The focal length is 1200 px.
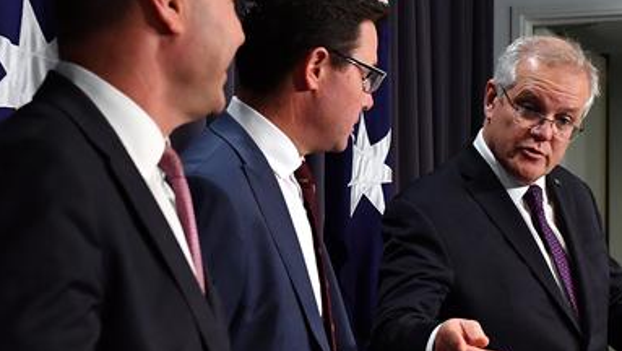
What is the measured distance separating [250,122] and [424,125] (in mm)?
1979

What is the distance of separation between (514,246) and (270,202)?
0.74 meters

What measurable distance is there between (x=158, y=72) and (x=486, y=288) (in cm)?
118

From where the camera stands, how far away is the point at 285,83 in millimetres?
1702

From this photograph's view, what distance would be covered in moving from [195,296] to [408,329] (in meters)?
0.93

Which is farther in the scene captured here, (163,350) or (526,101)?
(526,101)

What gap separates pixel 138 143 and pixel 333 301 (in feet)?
2.32

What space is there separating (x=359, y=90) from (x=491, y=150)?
26.0 inches

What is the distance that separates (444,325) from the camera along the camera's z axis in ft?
5.60

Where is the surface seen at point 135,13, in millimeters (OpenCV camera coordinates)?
(-158, -146, 1099)

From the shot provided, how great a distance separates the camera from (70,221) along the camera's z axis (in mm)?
975

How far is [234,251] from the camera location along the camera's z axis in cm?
154

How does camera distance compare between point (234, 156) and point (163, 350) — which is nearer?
point (163, 350)

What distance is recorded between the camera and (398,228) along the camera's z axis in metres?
2.24

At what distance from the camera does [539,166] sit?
7.47ft

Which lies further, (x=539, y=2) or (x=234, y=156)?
(x=539, y=2)

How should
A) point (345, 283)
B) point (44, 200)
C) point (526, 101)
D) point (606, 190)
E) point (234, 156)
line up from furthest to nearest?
1. point (606, 190)
2. point (345, 283)
3. point (526, 101)
4. point (234, 156)
5. point (44, 200)

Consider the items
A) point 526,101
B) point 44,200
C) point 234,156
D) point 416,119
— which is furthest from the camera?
point 416,119

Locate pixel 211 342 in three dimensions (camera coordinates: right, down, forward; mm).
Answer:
(-90, 151, 1102)

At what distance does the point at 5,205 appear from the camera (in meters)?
0.95

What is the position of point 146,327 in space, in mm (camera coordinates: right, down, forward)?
(-138, 128, 1027)

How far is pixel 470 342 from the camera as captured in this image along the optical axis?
169cm

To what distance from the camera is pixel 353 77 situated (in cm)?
173
